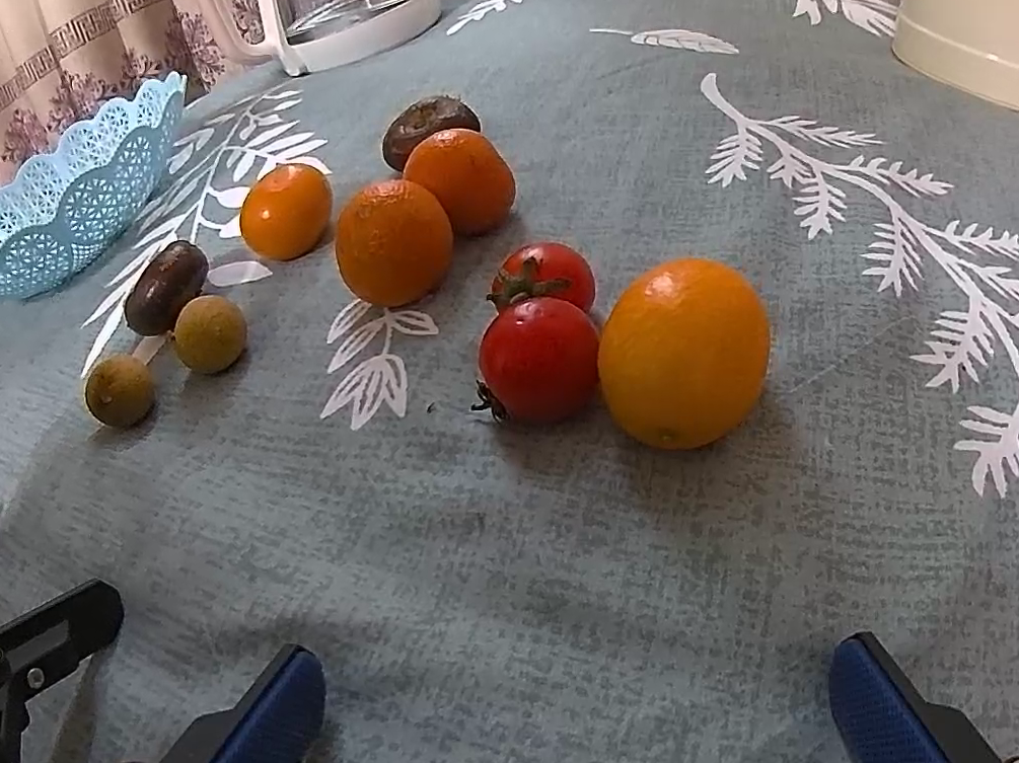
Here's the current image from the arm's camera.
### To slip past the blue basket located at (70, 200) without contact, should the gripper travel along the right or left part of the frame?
right

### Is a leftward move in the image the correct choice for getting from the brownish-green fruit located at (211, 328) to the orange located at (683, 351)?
no

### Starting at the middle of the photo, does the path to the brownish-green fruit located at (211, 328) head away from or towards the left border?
towards

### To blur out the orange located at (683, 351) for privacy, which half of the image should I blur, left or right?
right

